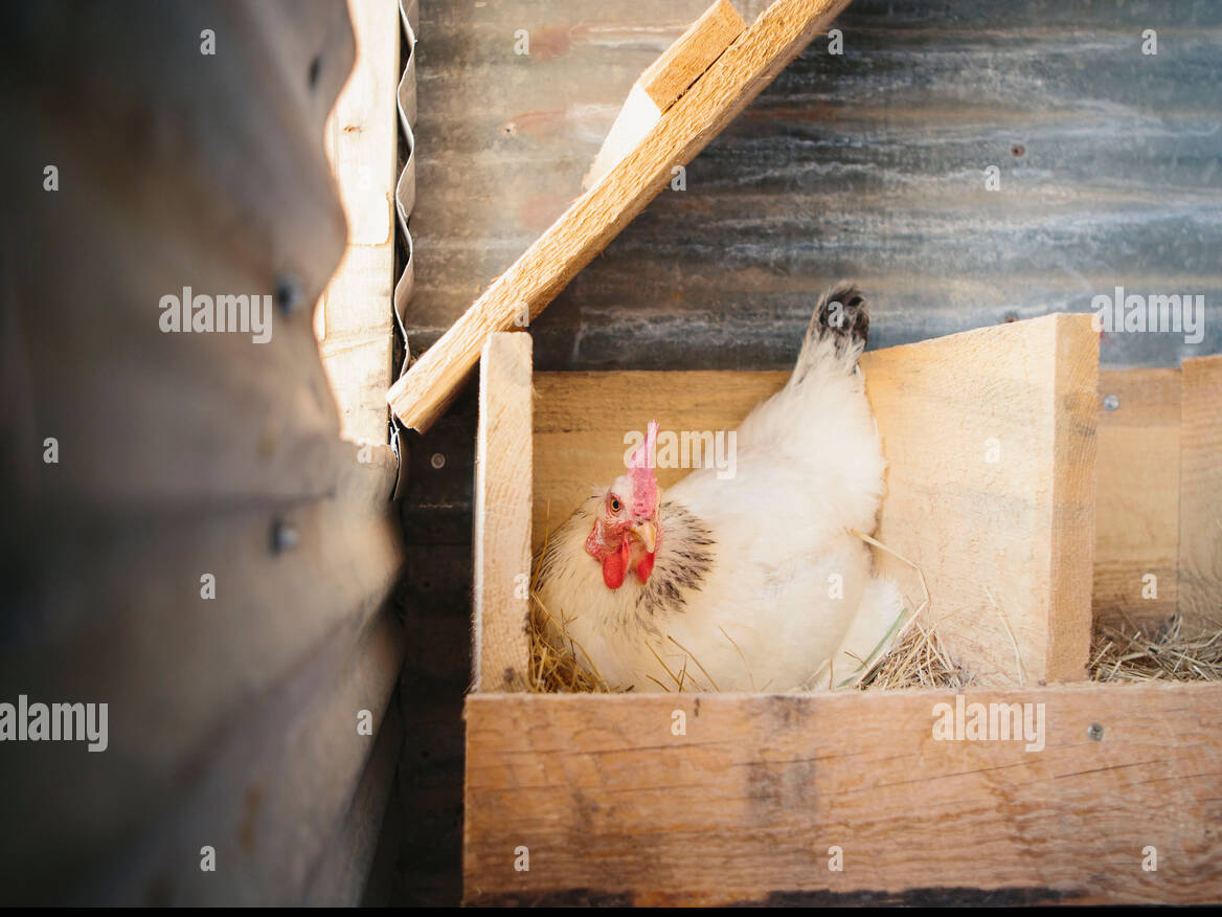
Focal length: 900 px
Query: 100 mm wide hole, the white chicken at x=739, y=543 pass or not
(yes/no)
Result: No
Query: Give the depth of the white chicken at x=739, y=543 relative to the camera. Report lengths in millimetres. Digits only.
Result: 738
